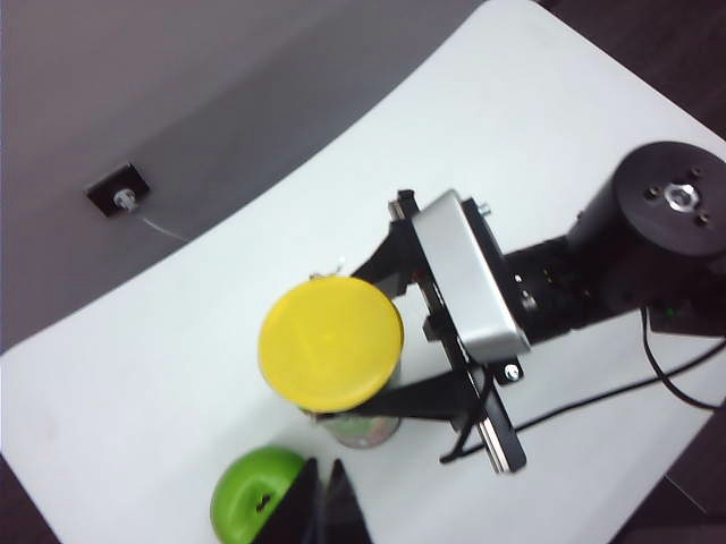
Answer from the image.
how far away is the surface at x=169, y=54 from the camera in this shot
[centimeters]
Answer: Around 75.5 cm
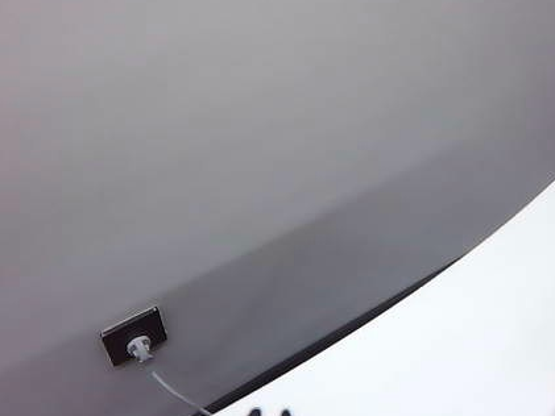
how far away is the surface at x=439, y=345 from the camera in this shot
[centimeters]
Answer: Around 53.1 cm
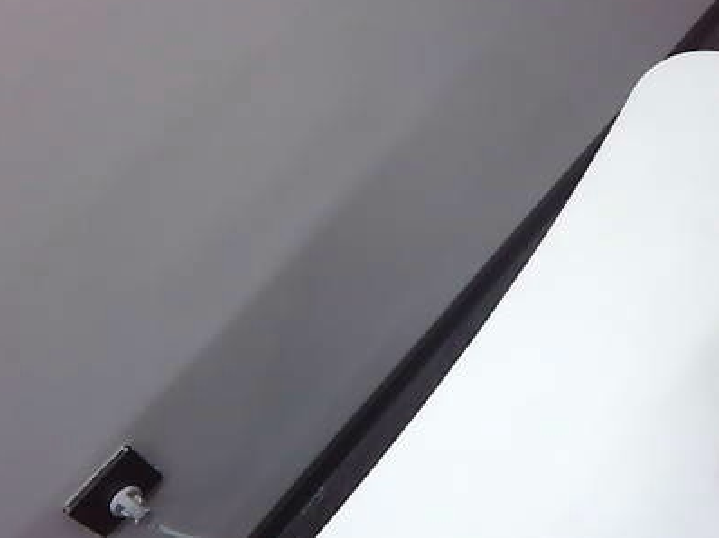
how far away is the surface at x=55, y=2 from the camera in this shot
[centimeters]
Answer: Around 59.5 cm
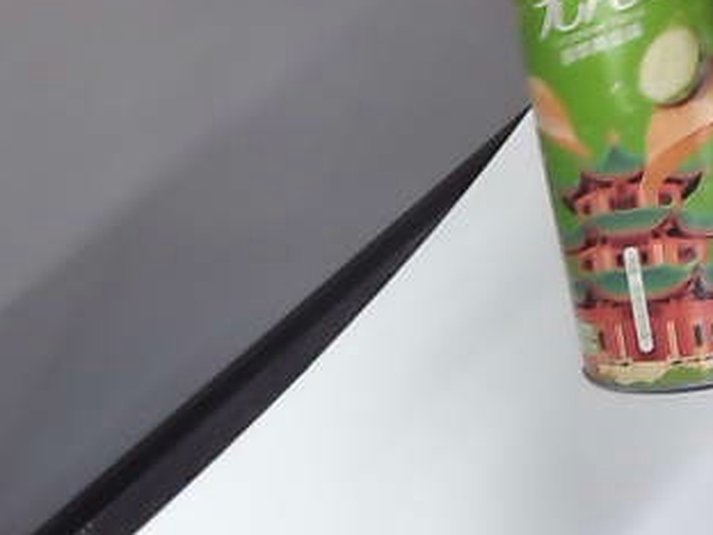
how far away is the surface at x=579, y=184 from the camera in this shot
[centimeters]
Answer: Around 35.7 cm
